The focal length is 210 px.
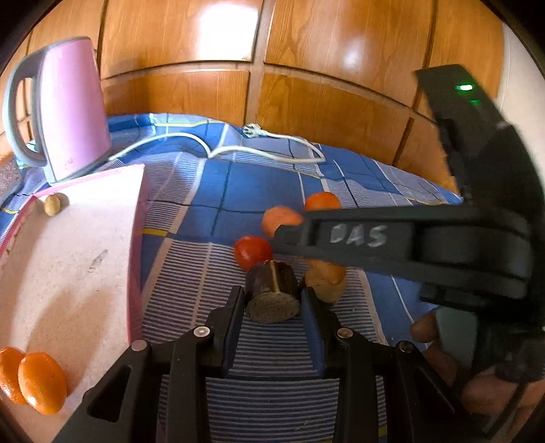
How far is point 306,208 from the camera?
210 mm

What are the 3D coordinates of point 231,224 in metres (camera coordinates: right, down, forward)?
(-0.037, -0.012, 0.194)

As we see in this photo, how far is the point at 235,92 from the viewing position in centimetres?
34.8

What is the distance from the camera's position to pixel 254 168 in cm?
27.1

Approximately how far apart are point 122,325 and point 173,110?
1.418ft

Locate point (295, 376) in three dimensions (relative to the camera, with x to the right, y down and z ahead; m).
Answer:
(0.015, 0.082, 0.103)

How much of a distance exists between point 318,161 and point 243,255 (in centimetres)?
25.4

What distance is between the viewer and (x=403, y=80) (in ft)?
1.008

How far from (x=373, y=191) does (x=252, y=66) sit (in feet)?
1.097

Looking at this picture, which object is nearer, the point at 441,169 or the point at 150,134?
the point at 150,134

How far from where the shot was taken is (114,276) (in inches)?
4.87

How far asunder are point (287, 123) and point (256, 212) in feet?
0.960

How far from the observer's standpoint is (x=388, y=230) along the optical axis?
0.156 feet

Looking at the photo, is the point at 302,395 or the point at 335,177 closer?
the point at 302,395

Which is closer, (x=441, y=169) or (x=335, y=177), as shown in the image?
(x=335, y=177)

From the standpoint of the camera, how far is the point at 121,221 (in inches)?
6.50

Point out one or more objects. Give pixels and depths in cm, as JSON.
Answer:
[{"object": "dark stub", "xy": [273, 292], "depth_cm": 10.5}]

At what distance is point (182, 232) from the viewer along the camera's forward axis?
17.6 cm
